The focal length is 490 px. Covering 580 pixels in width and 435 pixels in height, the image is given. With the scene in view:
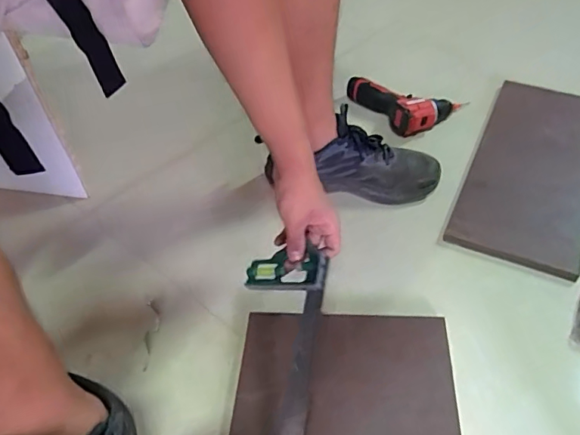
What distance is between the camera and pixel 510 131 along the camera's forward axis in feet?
3.09

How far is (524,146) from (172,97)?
67.0 centimetres

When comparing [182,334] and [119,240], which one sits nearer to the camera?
[182,334]

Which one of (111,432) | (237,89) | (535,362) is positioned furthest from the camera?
(535,362)

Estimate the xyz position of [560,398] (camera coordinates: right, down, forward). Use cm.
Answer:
(33.7, 22.6, 56.6)

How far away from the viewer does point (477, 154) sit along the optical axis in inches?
34.95

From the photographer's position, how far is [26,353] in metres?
0.36

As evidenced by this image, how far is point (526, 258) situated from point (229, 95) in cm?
60.9

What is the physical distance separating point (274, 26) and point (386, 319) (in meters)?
0.38

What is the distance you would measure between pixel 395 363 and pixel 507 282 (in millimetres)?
220

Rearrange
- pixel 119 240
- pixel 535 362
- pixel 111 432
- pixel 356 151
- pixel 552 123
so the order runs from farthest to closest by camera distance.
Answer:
pixel 552 123
pixel 119 240
pixel 356 151
pixel 535 362
pixel 111 432

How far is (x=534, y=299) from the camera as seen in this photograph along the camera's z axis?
656 mm

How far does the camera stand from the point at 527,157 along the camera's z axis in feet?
2.85

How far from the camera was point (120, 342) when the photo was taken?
0.65 metres

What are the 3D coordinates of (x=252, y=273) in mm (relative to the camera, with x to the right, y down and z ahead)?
(-48, 73, 634)

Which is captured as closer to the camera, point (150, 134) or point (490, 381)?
point (490, 381)

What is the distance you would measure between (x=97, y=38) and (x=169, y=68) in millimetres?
430

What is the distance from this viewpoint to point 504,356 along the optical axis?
0.60 metres

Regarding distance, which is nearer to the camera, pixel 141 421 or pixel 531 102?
pixel 141 421

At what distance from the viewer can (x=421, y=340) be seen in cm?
60.2

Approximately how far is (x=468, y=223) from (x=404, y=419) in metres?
0.33

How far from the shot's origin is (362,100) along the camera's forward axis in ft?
3.33

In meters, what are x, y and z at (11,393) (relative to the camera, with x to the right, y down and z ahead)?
(-0.193, 0.123, 0.354)
